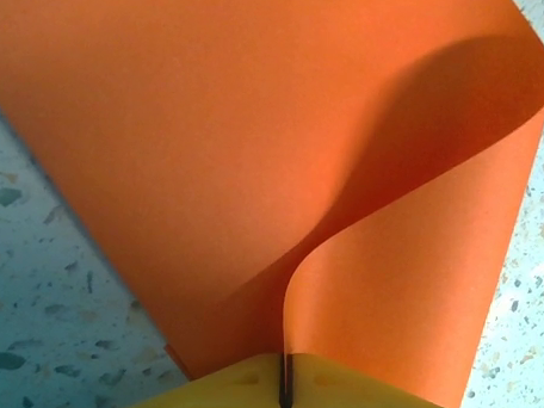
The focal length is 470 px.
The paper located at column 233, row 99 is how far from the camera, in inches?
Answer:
3.3 inches
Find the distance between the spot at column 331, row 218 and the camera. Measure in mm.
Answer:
93 millimeters
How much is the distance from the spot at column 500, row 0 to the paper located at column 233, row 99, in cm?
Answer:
6.8 centimeters
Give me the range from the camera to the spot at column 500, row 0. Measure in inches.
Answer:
4.1 inches
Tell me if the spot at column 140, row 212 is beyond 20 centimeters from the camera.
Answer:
no
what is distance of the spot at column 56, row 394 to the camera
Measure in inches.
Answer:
3.1 inches
